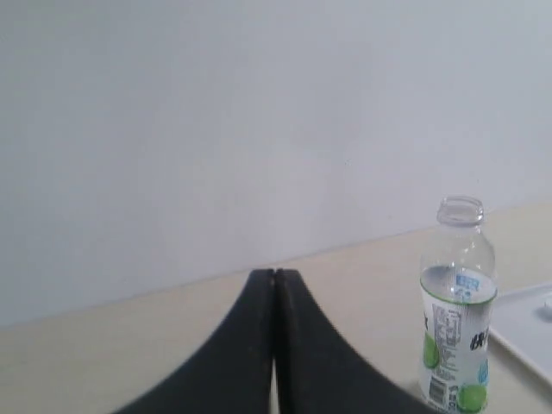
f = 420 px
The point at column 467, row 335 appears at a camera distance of 41 centimetres.
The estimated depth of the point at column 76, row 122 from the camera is 61 centimetres.
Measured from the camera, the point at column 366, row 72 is 74 centimetres away.
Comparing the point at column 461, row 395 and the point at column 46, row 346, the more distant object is the point at column 46, row 346.
